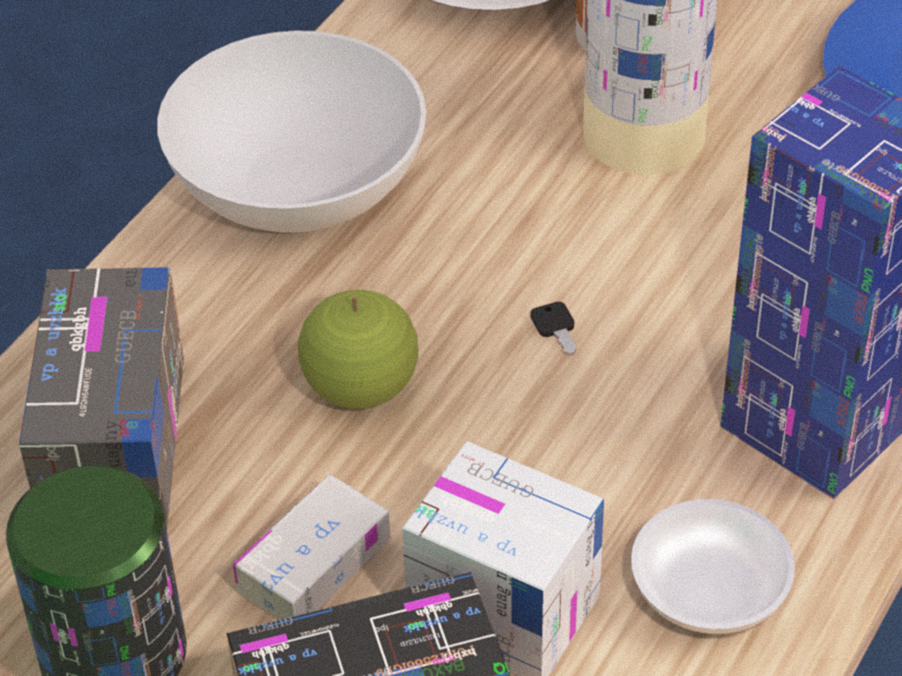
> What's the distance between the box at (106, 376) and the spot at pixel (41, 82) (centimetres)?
141
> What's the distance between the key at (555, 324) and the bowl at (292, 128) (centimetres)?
23
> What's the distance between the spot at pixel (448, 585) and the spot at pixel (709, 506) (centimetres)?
17
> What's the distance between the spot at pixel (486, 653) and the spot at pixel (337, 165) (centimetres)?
43
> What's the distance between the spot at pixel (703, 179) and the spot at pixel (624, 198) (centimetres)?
5
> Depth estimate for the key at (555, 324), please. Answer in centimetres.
126
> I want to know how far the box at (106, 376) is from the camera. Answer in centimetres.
114
